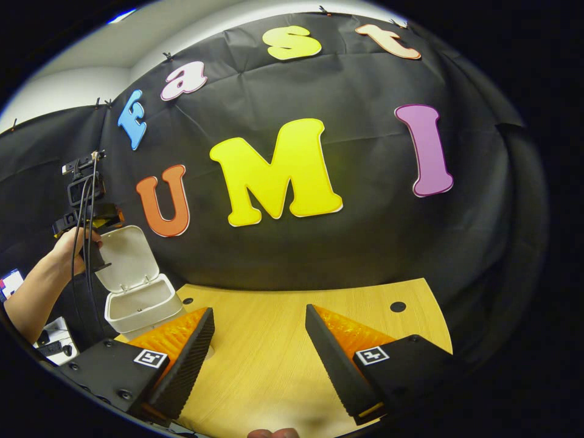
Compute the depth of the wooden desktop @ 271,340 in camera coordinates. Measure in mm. Its depth is about 469 millimetres.
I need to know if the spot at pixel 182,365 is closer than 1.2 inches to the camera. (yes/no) no
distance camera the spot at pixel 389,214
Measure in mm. The depth is 515 millimetres.
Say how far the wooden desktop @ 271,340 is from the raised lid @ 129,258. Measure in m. Roughly 0.492 metres.
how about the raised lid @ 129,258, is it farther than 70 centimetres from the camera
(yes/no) no
